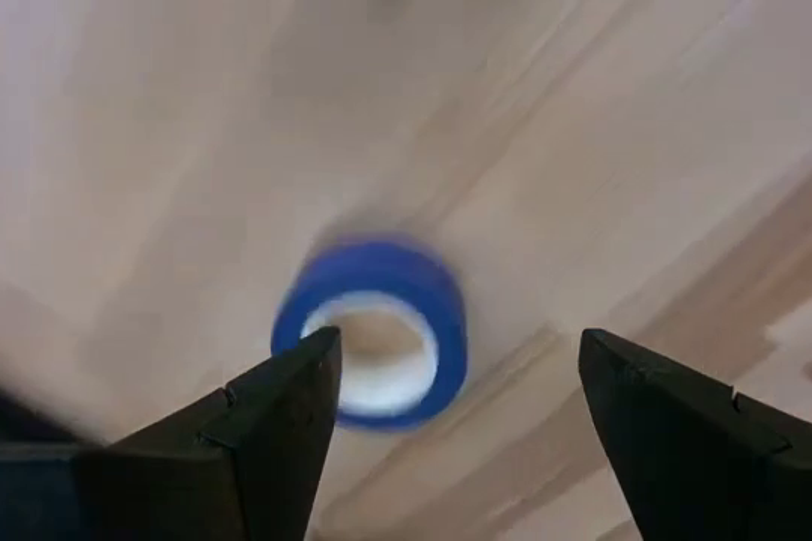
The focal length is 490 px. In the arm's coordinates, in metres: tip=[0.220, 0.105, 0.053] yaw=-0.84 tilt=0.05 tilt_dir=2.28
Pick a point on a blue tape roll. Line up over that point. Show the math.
Blue tape roll: at (382, 271)
Spot straight below the gripper: (458, 273)
Gap right in the image: about -0.024 m
Gap up in the image: about 0.006 m
Image right, in the arm's axes = (cos(yaw), sin(yaw)) = (cos(-0.84), sin(-0.84)) = (0.667, -0.745)
Image up, in the arm's axes = (-sin(yaw), cos(yaw)) = (0.745, 0.667)
Move = gap right * image right + gap up * image up = -0.024 * (0.667, -0.745) + 0.006 * (0.745, 0.667) = (-0.012, 0.022) m
Target = tip + move = (0.220, 0.105) + (-0.012, 0.022) = (0.208, 0.127) m
Distance to move = sqrt((-0.012)^2 + 0.022^2) = 0.025 m
Lined up already (within 0.02 m)? 0.025 >= 0.02, so no
